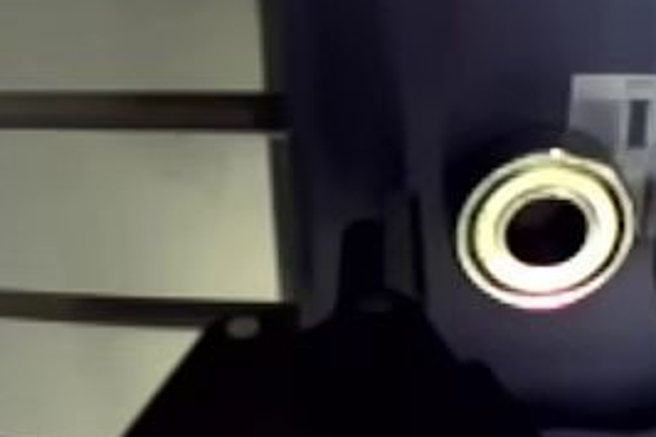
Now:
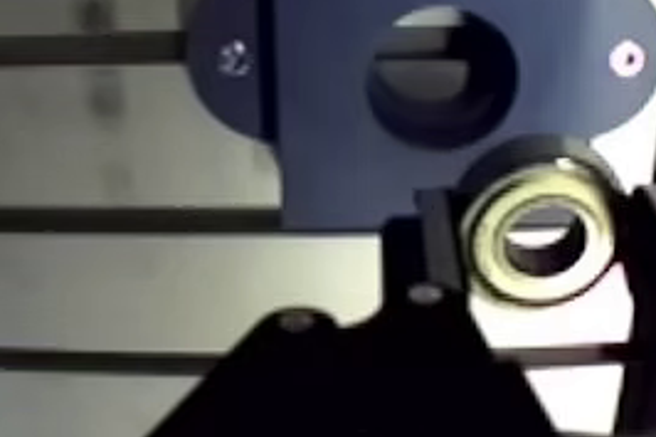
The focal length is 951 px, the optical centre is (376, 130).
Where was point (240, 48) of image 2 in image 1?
out of view
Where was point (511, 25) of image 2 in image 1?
out of view
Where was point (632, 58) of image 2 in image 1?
out of view
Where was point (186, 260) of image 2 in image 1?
out of view
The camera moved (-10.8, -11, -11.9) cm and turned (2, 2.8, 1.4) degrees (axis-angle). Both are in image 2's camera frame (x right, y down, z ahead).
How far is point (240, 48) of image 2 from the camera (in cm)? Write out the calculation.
Match in image 1: out of view, so can't triangulate
Depth ≈ 22.5 cm
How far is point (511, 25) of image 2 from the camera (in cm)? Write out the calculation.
Match in image 1: out of view, so can't triangulate
Depth ≈ 21.0 cm
